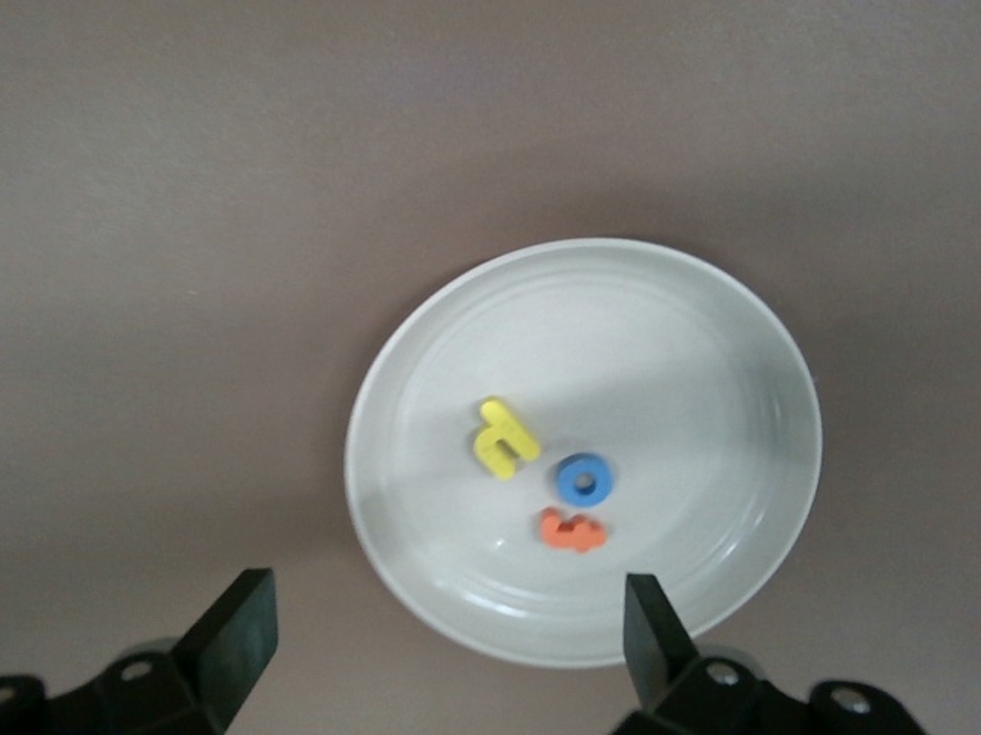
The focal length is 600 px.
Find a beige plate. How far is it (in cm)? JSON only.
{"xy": [460, 329], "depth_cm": 24.4}
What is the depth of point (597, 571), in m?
0.285
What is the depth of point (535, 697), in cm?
31.6
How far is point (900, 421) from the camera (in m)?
0.270
